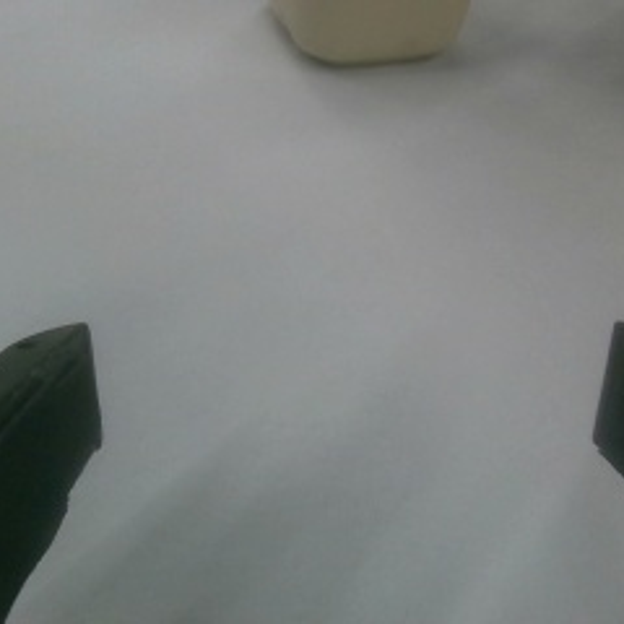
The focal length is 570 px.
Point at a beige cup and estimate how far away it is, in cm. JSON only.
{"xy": [347, 32], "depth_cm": 23.5}
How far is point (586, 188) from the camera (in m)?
0.217
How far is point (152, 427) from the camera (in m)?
0.140
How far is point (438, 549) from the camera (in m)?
0.128
